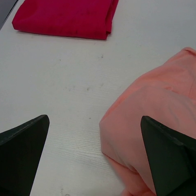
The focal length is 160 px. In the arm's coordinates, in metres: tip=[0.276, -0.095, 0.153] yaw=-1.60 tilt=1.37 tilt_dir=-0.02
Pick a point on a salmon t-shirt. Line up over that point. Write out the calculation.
Salmon t-shirt: at (167, 110)
Spot straight below the gripper: (99, 148)
Offset right in the image ≈ 0.085 m
Offset up in the image ≈ 0.026 m
Image right, in the arm's axes = (cos(yaw), sin(yaw)) = (cos(-1.60), sin(-1.60)) = (-0.029, -1.000)
Image up, in the arm's axes = (-sin(yaw), cos(yaw)) = (1.000, -0.029)
Move = offset right × image right + offset up × image up = 0.085 × (-0.029, -1.000) + 0.026 × (1.000, -0.029) = (0.024, -0.086) m
New position = tip + move = (0.276, -0.095) + (0.024, -0.086) = (0.300, -0.181) m
Length of the move = √(0.024² + (-0.086)²) = 0.089 m
Lined up already (within 0.02 m)? 0.089 ≥ 0.02, so no
